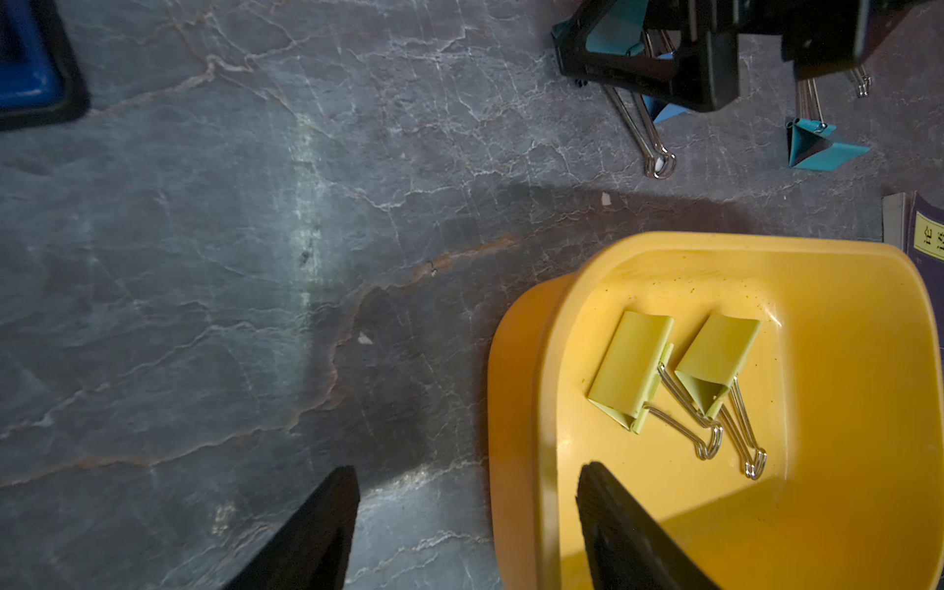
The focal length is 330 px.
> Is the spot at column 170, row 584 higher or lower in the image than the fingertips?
lower
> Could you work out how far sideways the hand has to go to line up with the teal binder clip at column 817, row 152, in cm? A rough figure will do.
right by 25 cm
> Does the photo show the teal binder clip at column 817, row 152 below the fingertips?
no
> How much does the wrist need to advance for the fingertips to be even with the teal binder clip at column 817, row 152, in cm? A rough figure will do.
about 19 cm
